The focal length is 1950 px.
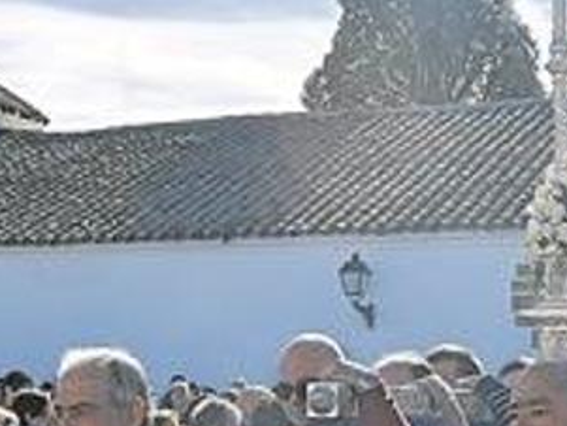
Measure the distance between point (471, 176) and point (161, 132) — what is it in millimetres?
7219

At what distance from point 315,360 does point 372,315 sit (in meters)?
18.7

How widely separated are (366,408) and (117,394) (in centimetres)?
153

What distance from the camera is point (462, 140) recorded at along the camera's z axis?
2742 centimetres

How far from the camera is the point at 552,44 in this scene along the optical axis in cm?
1257

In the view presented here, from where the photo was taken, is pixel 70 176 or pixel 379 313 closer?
pixel 379 313

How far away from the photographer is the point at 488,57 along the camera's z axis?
133ft

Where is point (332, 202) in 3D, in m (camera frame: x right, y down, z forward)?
(0.66, -0.14, 26.21)

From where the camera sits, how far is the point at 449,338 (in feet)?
80.3

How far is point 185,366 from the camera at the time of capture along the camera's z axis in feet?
87.4

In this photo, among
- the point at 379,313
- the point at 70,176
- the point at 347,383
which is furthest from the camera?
the point at 70,176

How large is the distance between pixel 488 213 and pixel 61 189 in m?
7.96

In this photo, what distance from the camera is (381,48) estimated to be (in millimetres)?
41217

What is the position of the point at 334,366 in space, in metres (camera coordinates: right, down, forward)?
(0.17, 0.50, 6.37)

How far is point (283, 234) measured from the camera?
25.8 meters

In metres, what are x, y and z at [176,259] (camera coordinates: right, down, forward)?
(-1.48, 0.64, 26.84)

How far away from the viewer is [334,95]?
1629 inches

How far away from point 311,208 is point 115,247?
9.81 feet

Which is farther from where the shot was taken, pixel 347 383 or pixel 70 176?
pixel 70 176

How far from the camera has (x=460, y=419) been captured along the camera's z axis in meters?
7.10

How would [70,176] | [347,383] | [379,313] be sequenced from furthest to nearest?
[70,176] > [379,313] > [347,383]

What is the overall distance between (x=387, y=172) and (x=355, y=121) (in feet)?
8.89
